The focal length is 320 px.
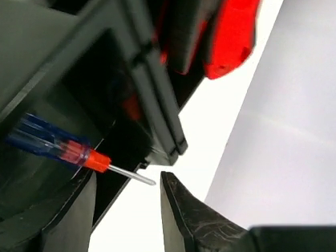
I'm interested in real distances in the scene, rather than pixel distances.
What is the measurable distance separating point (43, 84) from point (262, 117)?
1.869 feet

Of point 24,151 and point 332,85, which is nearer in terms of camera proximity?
point 24,151

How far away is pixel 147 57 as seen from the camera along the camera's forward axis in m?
0.150

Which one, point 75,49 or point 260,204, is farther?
point 260,204

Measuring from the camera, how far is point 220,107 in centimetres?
49.4

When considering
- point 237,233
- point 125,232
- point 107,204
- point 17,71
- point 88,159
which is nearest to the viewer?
point 237,233

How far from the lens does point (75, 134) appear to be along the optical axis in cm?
24.2

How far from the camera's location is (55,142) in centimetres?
18.1

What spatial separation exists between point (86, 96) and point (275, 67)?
1.613ft

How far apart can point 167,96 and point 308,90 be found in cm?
48.5

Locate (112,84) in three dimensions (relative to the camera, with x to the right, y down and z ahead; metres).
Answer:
(-0.030, -0.022, 0.167)

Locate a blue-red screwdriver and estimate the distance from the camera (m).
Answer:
(60, 148), 0.184 m

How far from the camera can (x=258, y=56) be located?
0.545m

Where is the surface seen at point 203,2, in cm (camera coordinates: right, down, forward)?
(1.7, -6.1, 16.2)

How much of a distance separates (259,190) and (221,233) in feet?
1.941

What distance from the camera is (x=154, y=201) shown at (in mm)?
422

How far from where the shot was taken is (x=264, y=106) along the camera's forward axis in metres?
0.628

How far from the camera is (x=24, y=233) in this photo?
7.2 centimetres
